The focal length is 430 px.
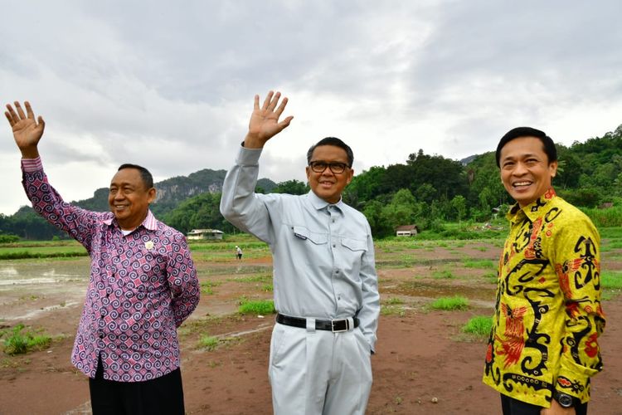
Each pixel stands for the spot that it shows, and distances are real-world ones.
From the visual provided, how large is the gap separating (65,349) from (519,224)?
7.12 metres

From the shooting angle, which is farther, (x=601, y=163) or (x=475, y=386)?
(x=601, y=163)

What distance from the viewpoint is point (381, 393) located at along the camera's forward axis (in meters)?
4.54

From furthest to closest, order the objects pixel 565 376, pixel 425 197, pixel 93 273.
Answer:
pixel 425 197 → pixel 93 273 → pixel 565 376

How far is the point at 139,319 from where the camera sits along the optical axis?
2.48m

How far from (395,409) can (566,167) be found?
6374cm

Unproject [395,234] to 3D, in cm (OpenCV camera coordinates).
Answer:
(967, 310, 4928)

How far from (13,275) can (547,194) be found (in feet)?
81.2

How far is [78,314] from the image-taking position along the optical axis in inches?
398

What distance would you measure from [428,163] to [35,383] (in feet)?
246

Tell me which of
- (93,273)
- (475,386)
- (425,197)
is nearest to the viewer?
(93,273)

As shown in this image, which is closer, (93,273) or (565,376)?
(565,376)

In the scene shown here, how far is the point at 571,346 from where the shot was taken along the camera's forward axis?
1.75 metres

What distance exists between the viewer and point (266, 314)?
8906mm

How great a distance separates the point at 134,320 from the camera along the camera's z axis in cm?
247

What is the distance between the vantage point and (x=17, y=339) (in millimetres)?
6633

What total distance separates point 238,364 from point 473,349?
325 centimetres

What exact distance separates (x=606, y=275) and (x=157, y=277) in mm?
14640

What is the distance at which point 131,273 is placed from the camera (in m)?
2.49

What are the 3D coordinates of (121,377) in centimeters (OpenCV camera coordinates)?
(-107, 96, 243)

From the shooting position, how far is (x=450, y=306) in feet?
29.3

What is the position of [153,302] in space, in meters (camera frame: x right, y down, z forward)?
(-0.93, 0.56, 2.55)

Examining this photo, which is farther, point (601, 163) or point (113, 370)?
point (601, 163)
